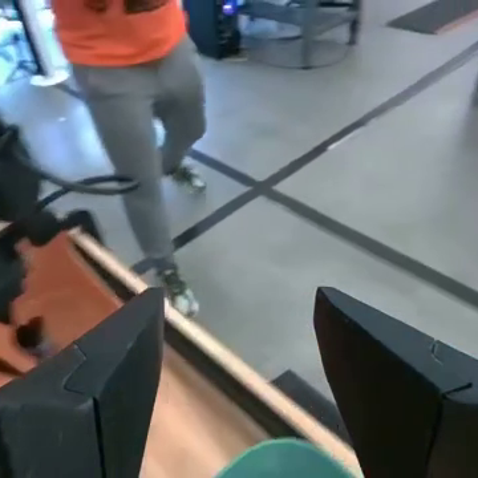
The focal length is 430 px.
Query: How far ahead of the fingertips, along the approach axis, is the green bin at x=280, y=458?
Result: 138 mm
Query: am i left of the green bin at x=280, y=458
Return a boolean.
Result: true
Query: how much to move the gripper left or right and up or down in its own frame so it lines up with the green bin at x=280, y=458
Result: right 42 mm, then down 205 mm
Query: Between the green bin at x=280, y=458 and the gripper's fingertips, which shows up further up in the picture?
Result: the gripper's fingertips
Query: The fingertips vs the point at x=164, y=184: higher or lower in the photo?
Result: lower
